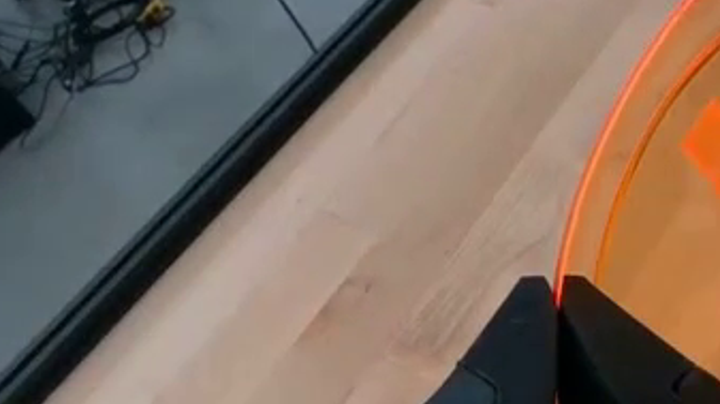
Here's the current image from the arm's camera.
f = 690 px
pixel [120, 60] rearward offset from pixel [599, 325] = 251cm
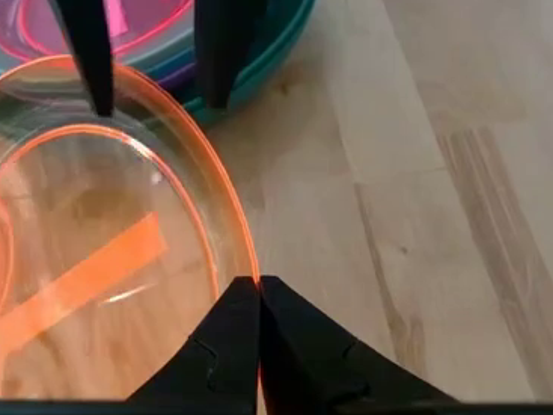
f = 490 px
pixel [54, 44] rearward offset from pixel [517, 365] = 7cm
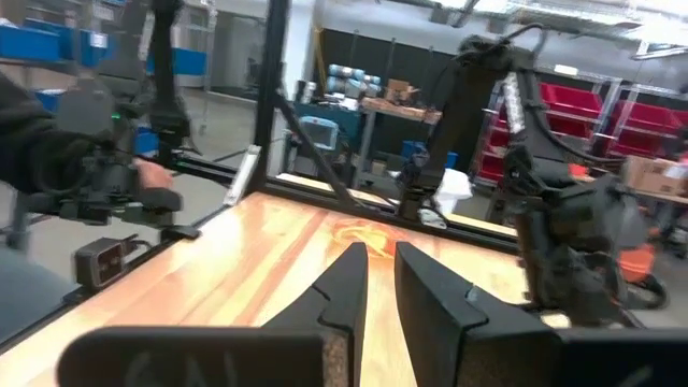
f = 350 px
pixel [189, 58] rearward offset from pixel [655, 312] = 168cm
